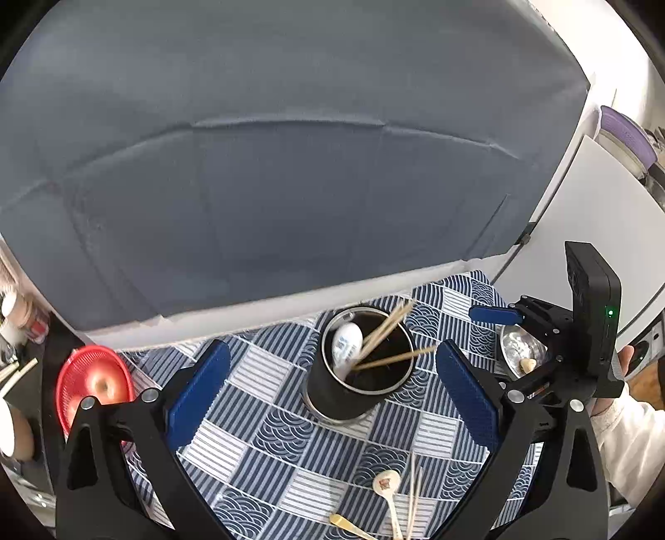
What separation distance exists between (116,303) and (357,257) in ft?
1.407

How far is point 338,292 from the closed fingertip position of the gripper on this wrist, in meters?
0.351

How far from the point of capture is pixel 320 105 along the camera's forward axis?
0.217 meters

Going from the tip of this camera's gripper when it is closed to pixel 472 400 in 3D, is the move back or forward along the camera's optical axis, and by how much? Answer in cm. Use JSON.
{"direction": "back", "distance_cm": 5.7}

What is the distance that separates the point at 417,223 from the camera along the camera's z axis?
414mm

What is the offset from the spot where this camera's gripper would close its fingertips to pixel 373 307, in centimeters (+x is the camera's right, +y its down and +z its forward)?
(4.7, 0.5, 14.6)

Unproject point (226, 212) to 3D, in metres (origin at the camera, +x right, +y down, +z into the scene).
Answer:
(-0.123, -0.069, 0.279)

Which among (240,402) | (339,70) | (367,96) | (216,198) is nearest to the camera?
(339,70)

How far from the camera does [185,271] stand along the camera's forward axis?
32.2 centimetres

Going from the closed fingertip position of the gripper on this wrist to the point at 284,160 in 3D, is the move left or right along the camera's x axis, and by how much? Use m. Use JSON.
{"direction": "left", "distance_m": 0.050}

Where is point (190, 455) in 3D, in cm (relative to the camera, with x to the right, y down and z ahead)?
(-19.8, 26.1, 24.8)

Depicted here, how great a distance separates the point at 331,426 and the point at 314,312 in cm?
20.5

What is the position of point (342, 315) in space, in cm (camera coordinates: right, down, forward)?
(1.2, 4.7, 27.0)

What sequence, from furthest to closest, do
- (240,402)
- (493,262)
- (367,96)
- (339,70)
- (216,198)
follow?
(493,262) → (240,402) → (216,198) → (367,96) → (339,70)

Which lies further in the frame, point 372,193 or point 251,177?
point 372,193

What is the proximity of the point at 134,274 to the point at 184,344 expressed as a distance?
145 millimetres

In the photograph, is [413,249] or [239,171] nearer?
[239,171]

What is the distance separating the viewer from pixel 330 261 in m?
0.418

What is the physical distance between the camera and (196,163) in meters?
0.218

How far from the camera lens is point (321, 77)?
19.4 cm

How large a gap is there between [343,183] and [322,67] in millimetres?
147

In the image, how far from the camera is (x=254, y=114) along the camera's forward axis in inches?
7.98

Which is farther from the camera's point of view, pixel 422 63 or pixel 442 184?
pixel 442 184

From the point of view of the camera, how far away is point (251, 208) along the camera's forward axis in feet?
0.941

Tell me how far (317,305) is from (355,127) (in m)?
0.312

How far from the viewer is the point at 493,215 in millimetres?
481

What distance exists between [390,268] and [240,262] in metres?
0.292
